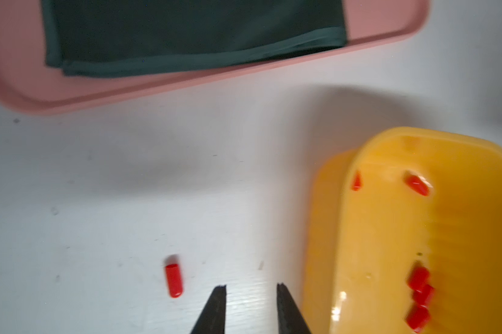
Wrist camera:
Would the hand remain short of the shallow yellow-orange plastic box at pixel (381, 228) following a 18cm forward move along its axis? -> no
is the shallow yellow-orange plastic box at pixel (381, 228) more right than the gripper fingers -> yes
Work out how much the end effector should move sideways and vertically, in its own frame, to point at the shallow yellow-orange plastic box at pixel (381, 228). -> 13.0cm to the right and 4.6cm down
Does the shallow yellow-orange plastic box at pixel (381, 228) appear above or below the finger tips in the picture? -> above
